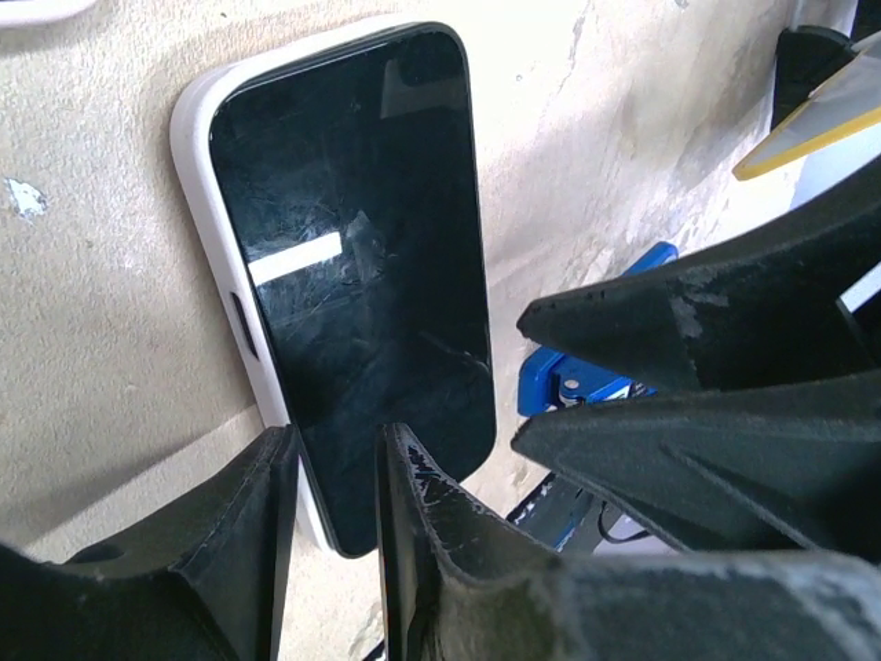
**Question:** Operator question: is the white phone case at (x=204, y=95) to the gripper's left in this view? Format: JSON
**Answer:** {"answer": true}

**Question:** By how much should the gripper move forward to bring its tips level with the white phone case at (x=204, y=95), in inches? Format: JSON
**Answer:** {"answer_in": 1.1}

